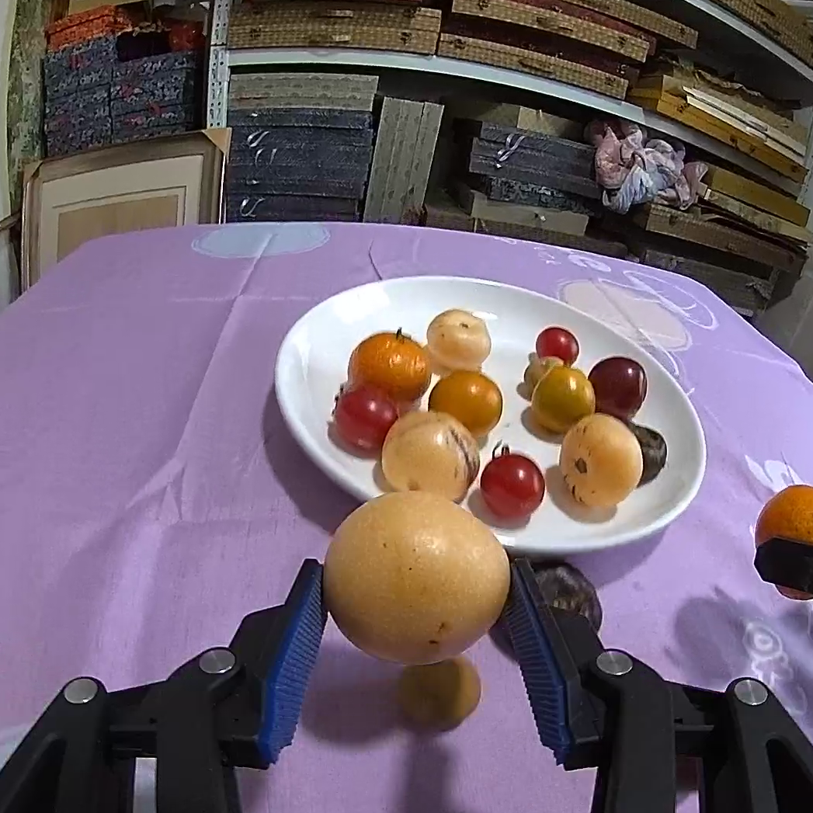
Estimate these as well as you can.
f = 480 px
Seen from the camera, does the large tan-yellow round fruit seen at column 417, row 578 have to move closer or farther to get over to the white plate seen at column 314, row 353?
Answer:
Farther.
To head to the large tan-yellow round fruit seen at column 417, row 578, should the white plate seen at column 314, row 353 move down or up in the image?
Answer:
Down.
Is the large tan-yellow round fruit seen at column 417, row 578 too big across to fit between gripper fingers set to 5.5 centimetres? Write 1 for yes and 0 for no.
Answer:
0
